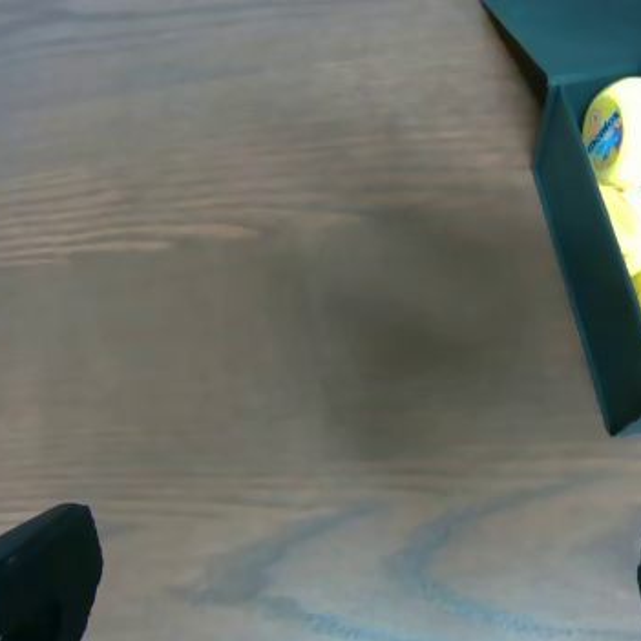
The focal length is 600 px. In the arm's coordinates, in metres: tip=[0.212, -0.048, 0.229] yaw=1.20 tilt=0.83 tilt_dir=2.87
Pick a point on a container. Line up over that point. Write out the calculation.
Container: pixel (581, 273)
Where the gripper would land: (411, 553)
Error right in the picture ≈ 0.099 m
Error up in the picture ≈ 0.147 m
Picture right, in the arm's axes = (cos(yaw), sin(yaw)) = (cos(1.20), sin(1.20)) = (0.362, 0.932)
Picture up, in the arm's axes = (-sin(yaw), cos(yaw)) = (-0.932, 0.362)
Move = error right * picture right + error up * picture up = 0.099 * (0.362, 0.932) + 0.147 * (-0.932, 0.362) = (-0.101, 0.145) m
New position = tip + move = (0.212, -0.048) + (-0.101, 0.145) = (0.111, 0.097) m
Length of the move = sqrt((-0.101)^2 + 0.145^2) = 0.177 m
Lined up before moving (within 0.02 m)? 0.177 >= 0.02, so no
